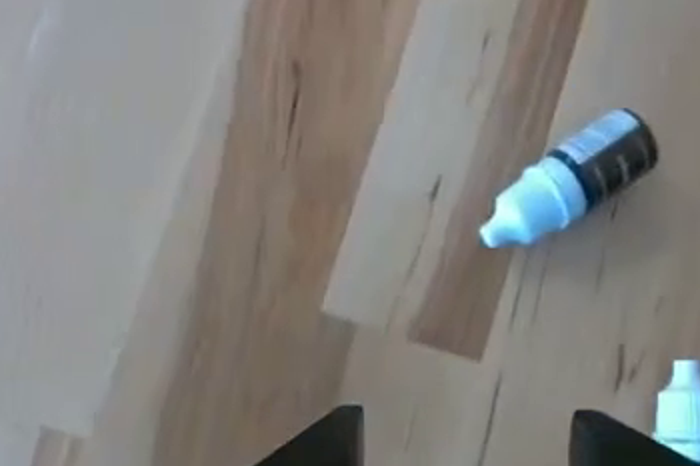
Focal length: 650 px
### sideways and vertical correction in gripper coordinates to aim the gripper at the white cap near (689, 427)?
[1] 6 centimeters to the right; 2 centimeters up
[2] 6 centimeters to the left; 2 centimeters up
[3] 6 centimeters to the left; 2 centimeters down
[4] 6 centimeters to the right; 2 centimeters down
4

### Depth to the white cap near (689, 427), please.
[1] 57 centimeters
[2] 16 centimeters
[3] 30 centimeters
2

